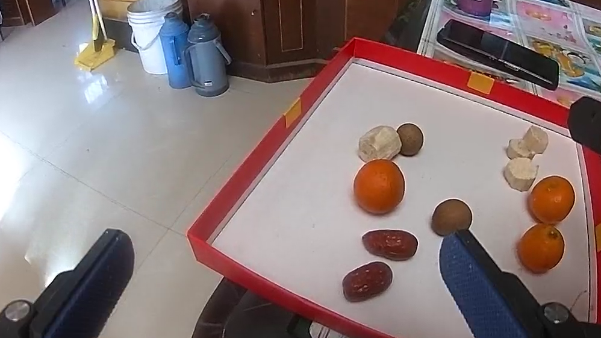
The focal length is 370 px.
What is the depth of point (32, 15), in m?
2.764
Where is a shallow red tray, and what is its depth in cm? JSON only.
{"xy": [252, 191], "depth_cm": 24.8}
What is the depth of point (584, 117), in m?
0.110
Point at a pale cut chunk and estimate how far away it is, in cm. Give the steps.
Location: (378, 143)
Edges: (357, 145), (401, 141)
Size in pixels = √((401 − 357)² + (145 − 141)²) = 44 px
Actual size ≈ 3.2 cm
Depth = focal length × actual size / size in pixels = 370 × 3.2 / 44 = 26.9 cm
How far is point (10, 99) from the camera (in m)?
1.839
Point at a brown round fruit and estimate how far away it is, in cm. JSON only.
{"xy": [409, 138], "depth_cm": 26.4}
